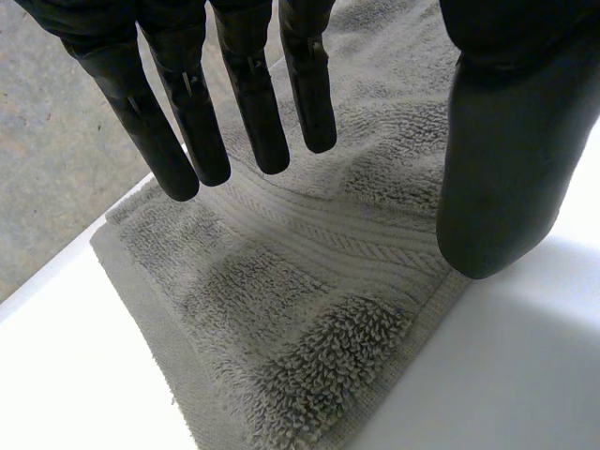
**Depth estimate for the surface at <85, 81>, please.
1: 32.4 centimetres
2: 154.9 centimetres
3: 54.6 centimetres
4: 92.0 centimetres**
3

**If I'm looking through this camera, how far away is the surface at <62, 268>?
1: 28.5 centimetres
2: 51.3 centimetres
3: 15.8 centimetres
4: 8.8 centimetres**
2

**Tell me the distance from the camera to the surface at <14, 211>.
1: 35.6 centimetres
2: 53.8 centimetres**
2

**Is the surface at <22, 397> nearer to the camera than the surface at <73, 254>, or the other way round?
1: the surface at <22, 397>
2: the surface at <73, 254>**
1

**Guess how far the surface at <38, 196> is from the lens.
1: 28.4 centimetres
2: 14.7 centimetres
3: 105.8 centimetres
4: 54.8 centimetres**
4

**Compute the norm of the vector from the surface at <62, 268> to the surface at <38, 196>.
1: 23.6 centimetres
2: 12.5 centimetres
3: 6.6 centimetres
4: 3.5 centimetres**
2

